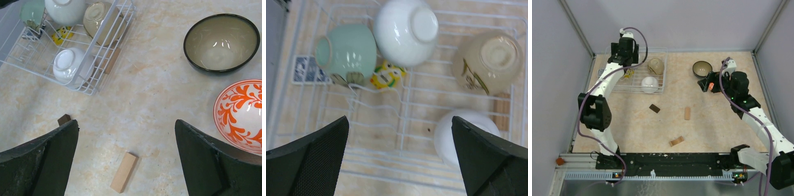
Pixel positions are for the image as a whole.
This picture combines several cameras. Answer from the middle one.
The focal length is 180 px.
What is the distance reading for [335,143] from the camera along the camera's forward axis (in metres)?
0.117

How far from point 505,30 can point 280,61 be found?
0.502 meters

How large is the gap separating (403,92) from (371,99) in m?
0.068

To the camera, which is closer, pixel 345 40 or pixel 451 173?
pixel 345 40

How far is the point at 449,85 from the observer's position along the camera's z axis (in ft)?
1.177

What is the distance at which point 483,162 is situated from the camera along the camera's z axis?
0.302 feet

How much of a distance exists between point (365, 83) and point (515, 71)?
0.801 feet

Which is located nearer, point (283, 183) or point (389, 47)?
point (283, 183)

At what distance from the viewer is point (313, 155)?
0.089 metres

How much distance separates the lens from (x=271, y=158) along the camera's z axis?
65 mm

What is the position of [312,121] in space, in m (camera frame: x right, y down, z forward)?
(-0.180, 0.050, 0.379)

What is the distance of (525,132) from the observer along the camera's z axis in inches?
13.05

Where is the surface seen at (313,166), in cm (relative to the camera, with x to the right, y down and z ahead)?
(-4.2, 3.4, 8.9)

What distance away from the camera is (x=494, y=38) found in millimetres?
273

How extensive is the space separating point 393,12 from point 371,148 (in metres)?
0.253

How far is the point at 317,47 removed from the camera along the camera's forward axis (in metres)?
0.287

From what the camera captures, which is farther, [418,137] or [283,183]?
[418,137]
